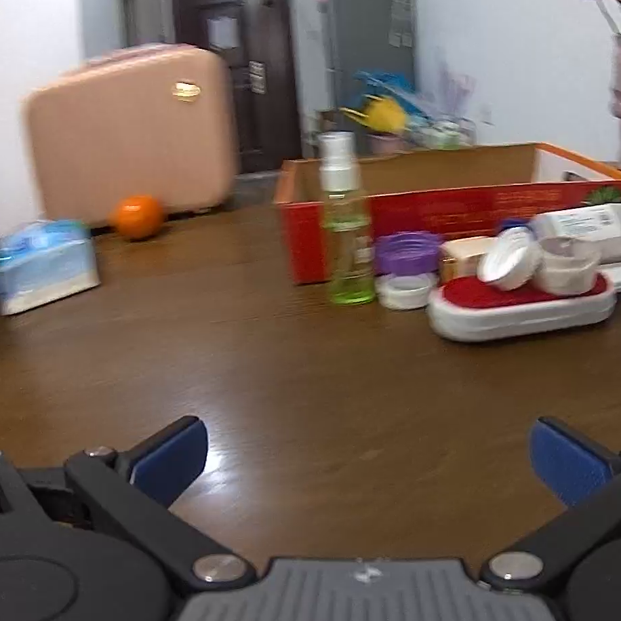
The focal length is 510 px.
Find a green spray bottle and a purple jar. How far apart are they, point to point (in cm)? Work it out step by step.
Green spray bottle: at (350, 236), depth ≈ 36.4 cm
Purple jar: at (407, 253), depth ≈ 39.6 cm
Difference across the image ≈ 4.5 cm
Depth difference = 39.6 - 36.4 = 3.2 cm
Distance = √(difference across the image² + depth difference²) = √(4.5² + 3.2²) = 5.5 cm
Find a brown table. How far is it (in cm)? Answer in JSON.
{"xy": [272, 358], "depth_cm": 32.4}
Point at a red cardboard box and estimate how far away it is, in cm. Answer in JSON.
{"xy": [441, 206], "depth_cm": 40.8}
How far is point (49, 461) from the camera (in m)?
0.23
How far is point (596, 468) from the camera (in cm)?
9.8
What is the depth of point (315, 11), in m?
4.25
